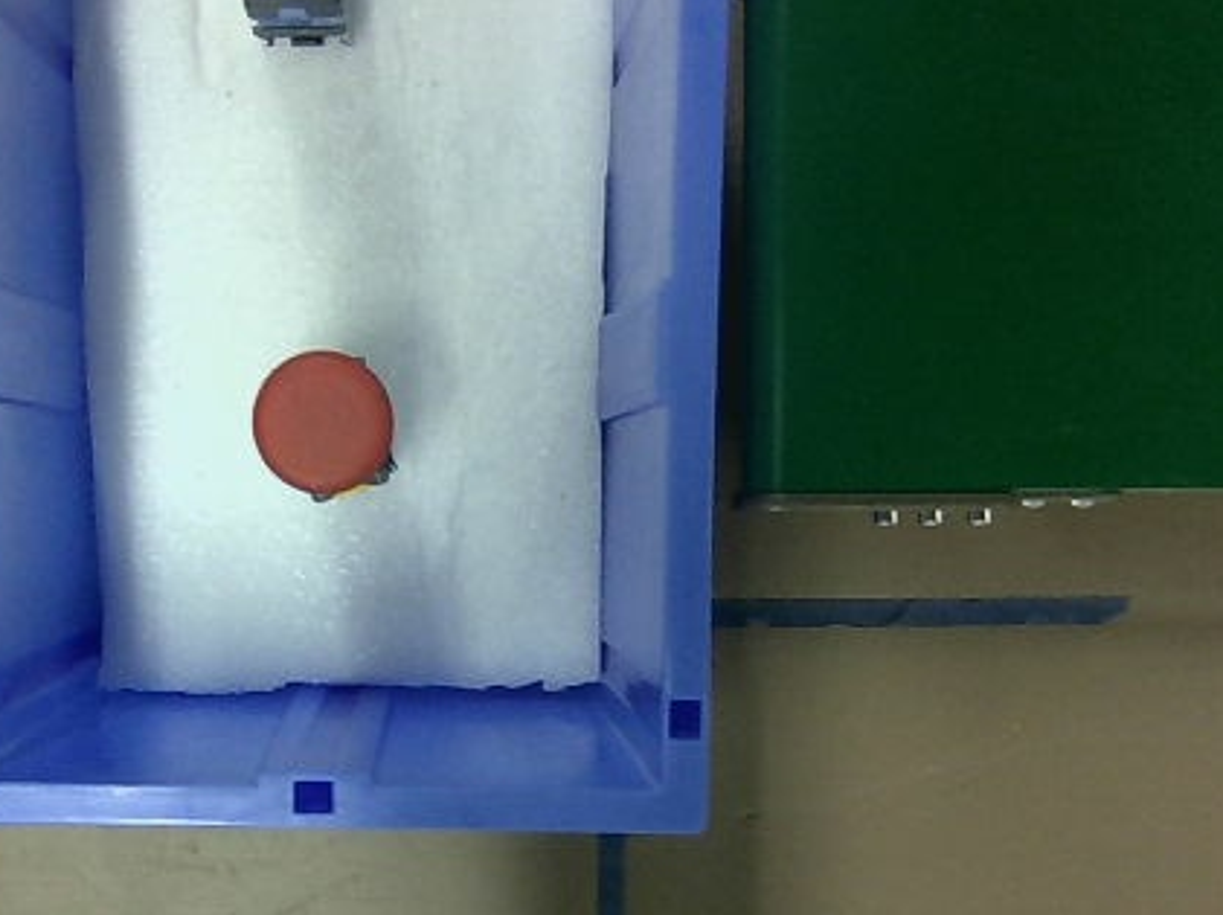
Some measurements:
Is the breadth of the red button smaller than 24 millimeters? (yes/no)
Answer:
No
